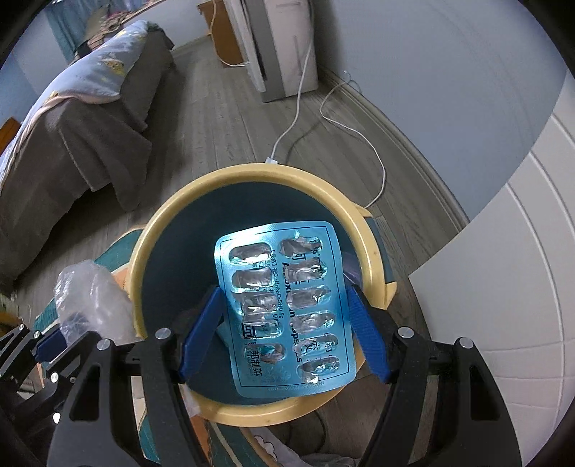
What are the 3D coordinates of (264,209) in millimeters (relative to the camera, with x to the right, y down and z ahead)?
(-24, -32, 270)

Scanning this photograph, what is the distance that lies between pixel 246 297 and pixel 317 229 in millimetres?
51

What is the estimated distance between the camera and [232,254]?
11.3 cm

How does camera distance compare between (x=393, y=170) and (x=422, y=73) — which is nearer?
(x=422, y=73)

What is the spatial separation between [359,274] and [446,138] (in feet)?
1.239

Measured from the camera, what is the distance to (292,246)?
11.2cm

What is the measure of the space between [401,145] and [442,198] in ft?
0.587

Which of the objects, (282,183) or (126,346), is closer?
(126,346)

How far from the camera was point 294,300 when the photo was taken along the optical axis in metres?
0.105

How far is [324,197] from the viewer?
20.5 centimetres

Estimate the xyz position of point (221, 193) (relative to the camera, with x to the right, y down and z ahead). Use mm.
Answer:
(-72, -49, 245)

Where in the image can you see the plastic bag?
(90,298)

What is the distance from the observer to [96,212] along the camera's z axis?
0.665 meters

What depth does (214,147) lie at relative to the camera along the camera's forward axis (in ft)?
2.187

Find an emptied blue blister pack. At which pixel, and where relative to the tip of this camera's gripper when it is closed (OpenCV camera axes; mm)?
[277, 252], offset (-5, -28, -18)

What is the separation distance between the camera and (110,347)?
56 mm

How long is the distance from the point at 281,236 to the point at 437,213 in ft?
1.565

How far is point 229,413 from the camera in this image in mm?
129

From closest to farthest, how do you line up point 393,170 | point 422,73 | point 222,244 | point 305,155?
point 222,244
point 422,73
point 393,170
point 305,155
